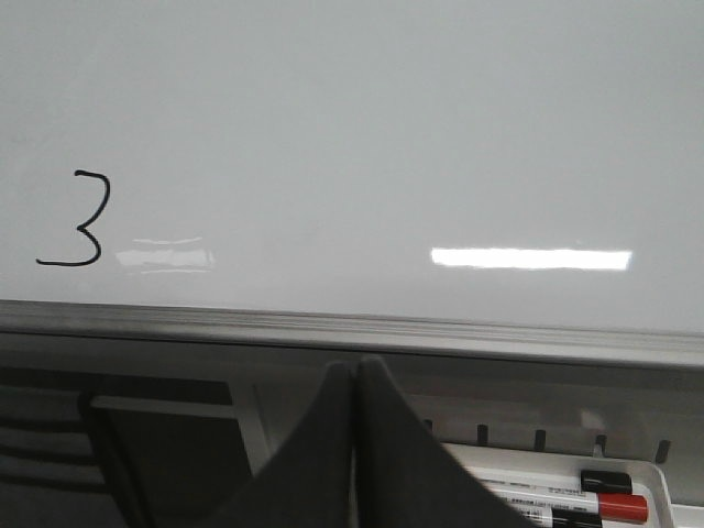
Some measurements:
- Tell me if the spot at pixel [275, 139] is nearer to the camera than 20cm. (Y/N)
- N
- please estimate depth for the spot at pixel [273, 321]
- 33cm
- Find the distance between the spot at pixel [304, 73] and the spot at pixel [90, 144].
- 16cm
